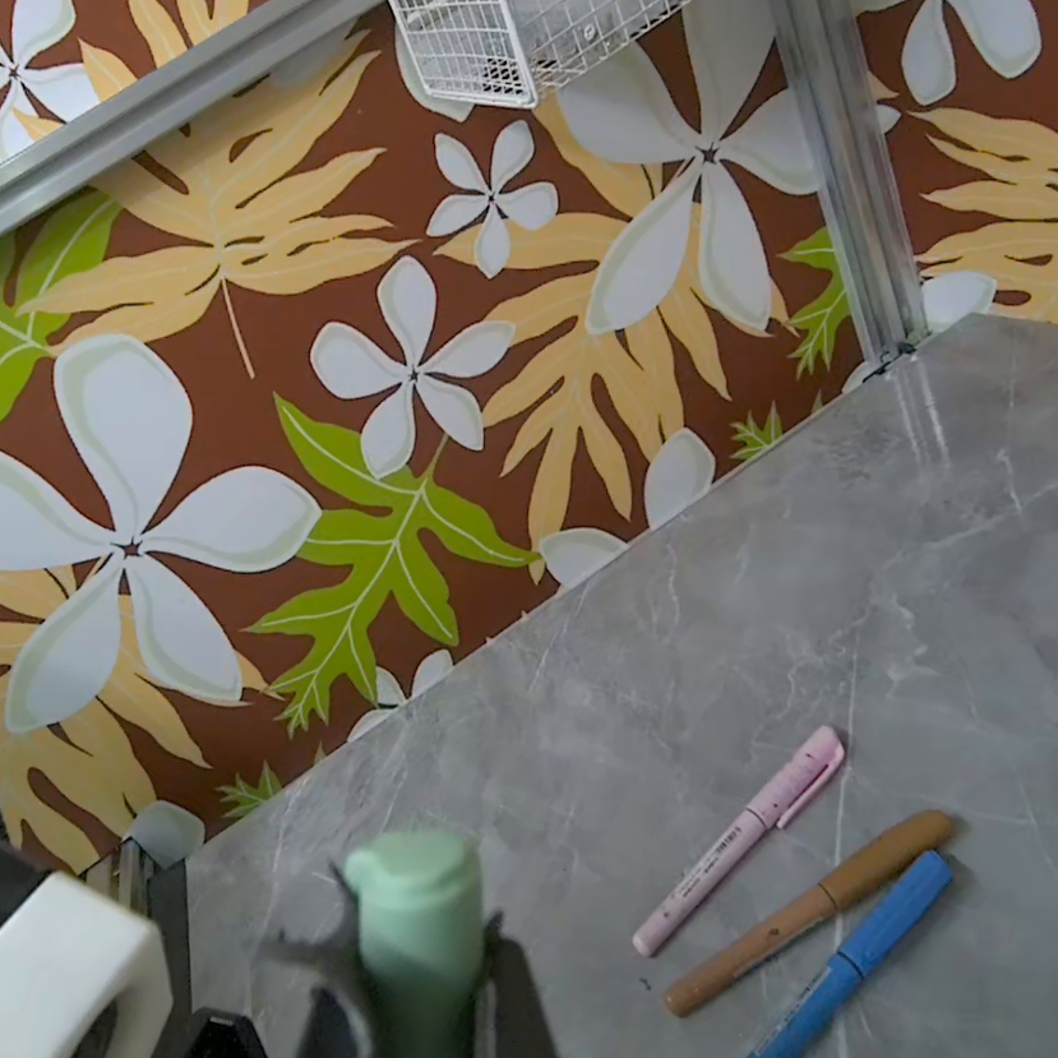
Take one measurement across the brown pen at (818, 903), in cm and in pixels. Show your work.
Physical size ≈ 13.9 cm
Edge pixels: (668, 1008), (947, 814)
Size in the image = sqrt((947 - 668)^2 + (1008 - 814)^2) = 340 px
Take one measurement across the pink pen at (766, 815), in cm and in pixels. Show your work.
Physical size ≈ 13.6 cm
Edge pixels: (640, 954), (838, 737)
Size in the image = sqrt((838 - 640)^2 + (954 - 737)^2) = 294 px
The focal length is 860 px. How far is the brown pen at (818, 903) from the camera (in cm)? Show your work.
Depth = focal length * physical size / size in the image = 860 * 13.9 / 340 = 35.2 cm
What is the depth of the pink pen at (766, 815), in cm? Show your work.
Depth = focal length * physical size / size in the image = 860 * 13.6 / 294 = 39.8 cm
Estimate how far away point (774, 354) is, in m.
0.713
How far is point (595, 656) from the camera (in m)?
0.568
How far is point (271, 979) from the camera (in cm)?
48.9
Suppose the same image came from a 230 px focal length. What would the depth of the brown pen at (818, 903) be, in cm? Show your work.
Depth = focal length * physical size / size in the image = 230 * 13.9 / 340 = 9.4 cm
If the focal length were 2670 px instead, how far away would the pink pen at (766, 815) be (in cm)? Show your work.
Depth = focal length * physical size / size in the image = 2670 * 13.6 / 294 = 123.5 cm
